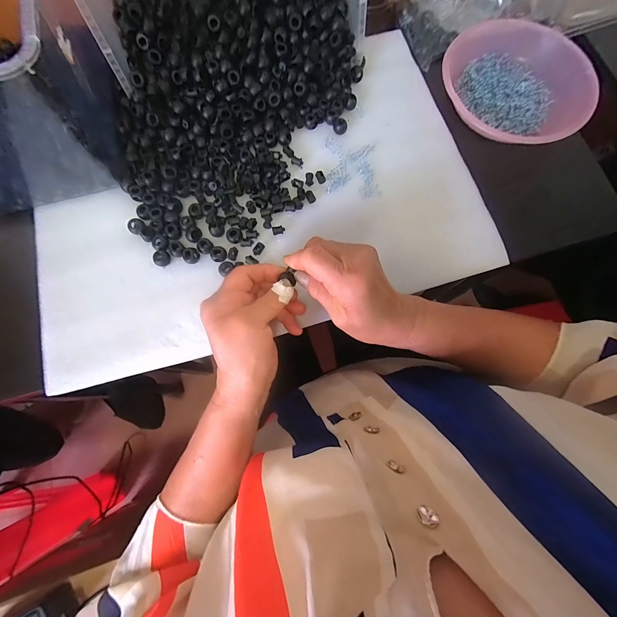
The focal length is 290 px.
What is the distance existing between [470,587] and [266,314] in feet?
0.695

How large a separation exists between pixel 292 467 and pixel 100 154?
0.384 metres

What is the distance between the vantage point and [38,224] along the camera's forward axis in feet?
1.099

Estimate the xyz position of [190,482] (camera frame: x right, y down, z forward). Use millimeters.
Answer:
(-104, 154, 256)

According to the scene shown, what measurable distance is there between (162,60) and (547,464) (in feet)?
1.699

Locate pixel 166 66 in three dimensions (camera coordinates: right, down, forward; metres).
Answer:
(-0.162, -0.276, 0.339)

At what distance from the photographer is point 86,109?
337 mm

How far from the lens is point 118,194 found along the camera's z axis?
341 mm

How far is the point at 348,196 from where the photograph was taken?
349 millimetres

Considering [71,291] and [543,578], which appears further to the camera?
[71,291]

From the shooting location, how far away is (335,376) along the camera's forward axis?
358 millimetres

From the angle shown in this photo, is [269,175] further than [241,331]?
Yes

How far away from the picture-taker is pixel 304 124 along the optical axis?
0.371 meters

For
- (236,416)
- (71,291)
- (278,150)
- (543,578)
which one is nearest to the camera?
(543,578)

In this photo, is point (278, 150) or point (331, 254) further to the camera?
point (278, 150)

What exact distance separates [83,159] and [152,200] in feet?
0.267

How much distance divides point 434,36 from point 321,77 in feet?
0.621

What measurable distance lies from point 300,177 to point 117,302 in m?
0.250

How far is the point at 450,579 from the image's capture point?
0.141m

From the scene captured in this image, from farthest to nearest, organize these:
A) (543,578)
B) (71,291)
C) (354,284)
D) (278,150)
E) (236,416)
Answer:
(278,150), (71,291), (236,416), (354,284), (543,578)

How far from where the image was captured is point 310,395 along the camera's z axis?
13.78 inches

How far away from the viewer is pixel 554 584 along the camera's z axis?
0.411 feet

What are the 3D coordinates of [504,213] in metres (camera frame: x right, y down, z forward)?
(0.302, -0.145, 0.436)
